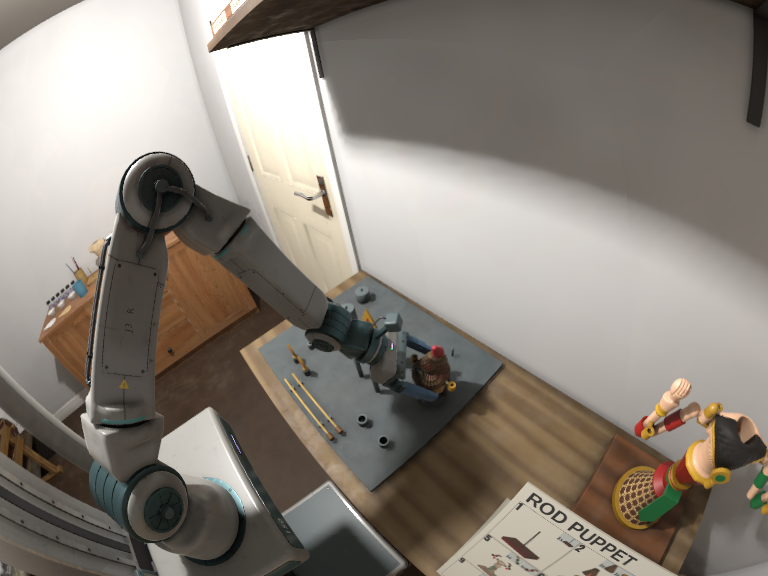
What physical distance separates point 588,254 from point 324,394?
62.6 cm

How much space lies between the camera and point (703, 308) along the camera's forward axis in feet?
0.960

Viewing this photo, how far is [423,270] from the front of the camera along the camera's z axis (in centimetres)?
81.7

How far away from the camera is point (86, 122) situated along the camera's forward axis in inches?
43.28

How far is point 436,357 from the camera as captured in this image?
0.584 metres

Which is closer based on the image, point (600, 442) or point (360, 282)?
point (600, 442)

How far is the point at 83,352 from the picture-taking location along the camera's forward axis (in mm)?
1293

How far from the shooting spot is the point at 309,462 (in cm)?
130.2

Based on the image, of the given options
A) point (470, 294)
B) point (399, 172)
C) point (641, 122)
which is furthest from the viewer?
point (470, 294)

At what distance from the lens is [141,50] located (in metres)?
1.122

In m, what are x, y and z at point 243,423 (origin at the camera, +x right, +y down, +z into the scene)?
(-0.760, 0.733, 1.492)

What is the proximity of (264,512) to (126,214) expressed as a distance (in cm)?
46.1

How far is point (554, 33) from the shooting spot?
10.82 inches

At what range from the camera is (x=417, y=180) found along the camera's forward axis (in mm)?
649

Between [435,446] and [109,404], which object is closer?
[109,404]

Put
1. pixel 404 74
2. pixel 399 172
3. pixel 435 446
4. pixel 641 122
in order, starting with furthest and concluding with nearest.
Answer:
pixel 399 172 → pixel 435 446 → pixel 404 74 → pixel 641 122

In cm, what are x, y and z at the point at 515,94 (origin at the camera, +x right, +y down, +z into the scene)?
(19.3, -28.4, 37.8)

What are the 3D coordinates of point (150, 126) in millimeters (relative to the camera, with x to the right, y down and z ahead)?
(-1456, -1007, 1418)

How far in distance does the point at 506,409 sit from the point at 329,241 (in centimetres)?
88.0

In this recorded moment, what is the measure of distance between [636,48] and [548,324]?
509 millimetres

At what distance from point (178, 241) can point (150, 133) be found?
76.5 cm

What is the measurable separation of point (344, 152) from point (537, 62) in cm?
56.8
